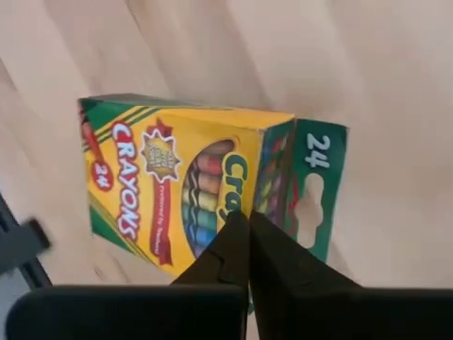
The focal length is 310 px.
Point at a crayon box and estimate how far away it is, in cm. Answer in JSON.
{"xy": [190, 161], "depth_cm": 11.3}
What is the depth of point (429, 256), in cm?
16.1
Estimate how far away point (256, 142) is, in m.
0.101
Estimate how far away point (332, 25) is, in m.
0.148
